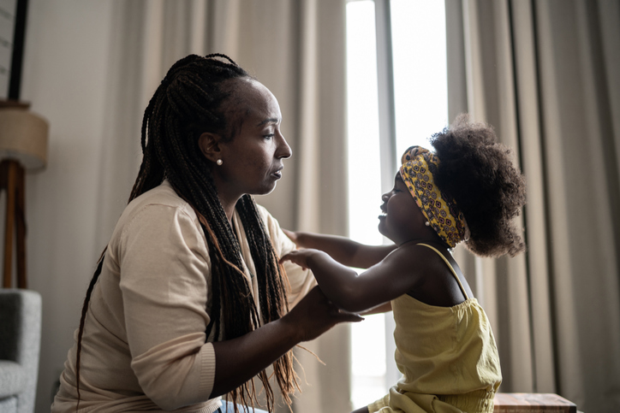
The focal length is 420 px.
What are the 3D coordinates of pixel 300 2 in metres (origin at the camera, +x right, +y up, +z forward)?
(-0.06, 1.17, 2.41)

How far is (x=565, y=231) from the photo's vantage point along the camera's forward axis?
2.03 m

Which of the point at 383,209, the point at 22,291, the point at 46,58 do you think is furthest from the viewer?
the point at 46,58

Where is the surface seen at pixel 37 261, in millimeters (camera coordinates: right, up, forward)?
(-1707, -343, 2639)

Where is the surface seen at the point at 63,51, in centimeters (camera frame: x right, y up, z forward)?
(-161, 101, 275)

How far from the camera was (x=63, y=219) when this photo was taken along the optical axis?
2.62 m

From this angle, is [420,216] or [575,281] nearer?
[420,216]

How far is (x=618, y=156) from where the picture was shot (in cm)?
201

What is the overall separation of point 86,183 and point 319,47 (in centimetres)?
165

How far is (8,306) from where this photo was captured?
1.80m

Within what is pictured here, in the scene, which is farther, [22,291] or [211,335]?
[22,291]

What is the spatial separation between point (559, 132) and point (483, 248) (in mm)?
1230

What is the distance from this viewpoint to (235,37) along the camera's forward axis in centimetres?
241

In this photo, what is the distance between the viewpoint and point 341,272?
3.12ft

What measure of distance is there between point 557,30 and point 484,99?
51 centimetres

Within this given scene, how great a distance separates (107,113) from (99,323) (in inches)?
79.9

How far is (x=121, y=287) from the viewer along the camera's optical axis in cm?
78

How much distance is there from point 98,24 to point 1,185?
118 centimetres

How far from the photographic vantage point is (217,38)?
2385 mm

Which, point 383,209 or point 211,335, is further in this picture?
point 383,209

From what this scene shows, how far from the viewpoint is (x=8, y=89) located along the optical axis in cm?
273

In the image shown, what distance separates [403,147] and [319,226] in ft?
2.10

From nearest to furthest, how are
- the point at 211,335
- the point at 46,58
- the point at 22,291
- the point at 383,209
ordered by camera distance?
the point at 211,335
the point at 383,209
the point at 22,291
the point at 46,58
